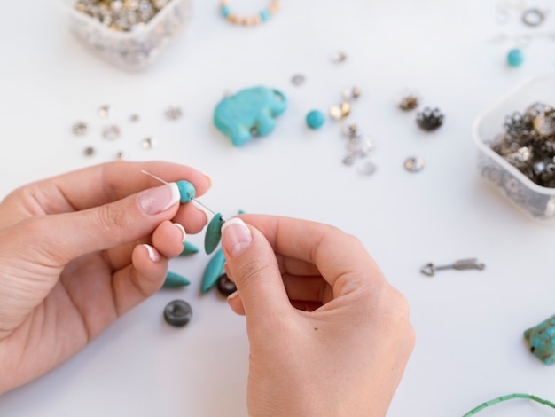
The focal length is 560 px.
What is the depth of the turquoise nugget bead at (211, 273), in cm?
28.7
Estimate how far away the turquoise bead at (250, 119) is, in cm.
33.5
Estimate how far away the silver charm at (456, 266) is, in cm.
28.9
